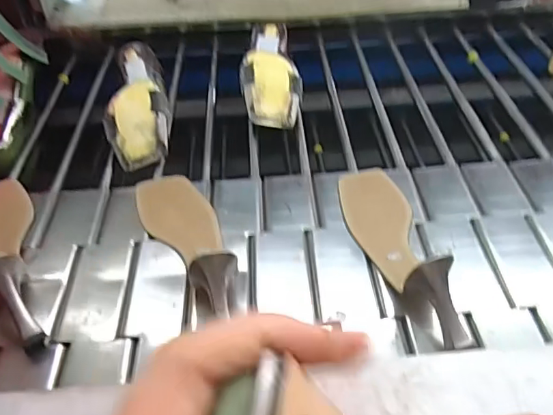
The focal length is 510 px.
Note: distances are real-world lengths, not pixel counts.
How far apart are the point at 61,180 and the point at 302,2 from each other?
56.2cm

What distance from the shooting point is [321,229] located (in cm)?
58.5

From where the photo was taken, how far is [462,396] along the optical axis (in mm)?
381

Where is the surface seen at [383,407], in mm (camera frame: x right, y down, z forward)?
(78, 146, 373)

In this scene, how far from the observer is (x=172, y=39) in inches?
37.07

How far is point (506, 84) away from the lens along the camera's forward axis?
2.732 feet

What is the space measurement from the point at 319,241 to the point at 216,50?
1.693 ft

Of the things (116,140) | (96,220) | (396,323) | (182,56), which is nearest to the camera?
(396,323)

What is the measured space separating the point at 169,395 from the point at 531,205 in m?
0.581

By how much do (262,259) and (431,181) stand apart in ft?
0.795

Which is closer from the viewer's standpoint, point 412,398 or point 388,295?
point 412,398

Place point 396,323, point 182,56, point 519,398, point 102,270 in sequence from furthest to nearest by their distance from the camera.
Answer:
point 182,56 > point 102,270 > point 396,323 > point 519,398

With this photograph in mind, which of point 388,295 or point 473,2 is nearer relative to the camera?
point 388,295

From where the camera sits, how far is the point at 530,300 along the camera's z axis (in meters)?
0.506

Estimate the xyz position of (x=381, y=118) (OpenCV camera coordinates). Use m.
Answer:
(0.157, -0.133, 0.764)

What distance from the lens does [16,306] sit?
47.5 cm

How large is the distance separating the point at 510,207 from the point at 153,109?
18.38 inches

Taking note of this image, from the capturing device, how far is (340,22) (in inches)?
38.10

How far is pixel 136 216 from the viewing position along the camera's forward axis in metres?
0.603

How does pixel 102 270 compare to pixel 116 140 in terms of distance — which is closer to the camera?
pixel 102 270

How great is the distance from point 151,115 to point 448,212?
0.399 meters

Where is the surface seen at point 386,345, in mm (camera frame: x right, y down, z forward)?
(101, 127, 471)

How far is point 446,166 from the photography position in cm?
66.7
